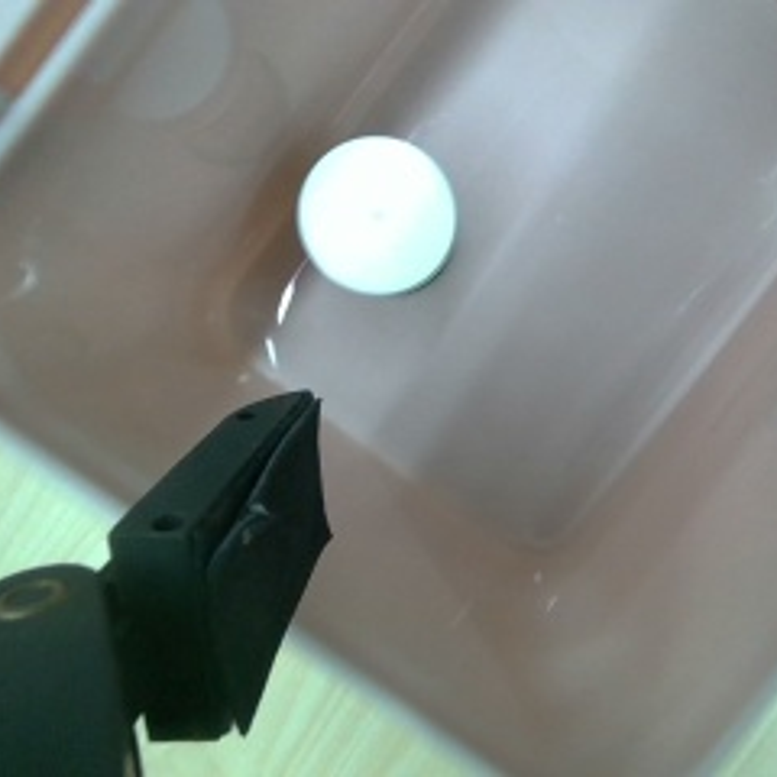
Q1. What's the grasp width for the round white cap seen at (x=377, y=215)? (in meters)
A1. 0.041 meters

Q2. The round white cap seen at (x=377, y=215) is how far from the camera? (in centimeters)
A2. 18.0 centimeters

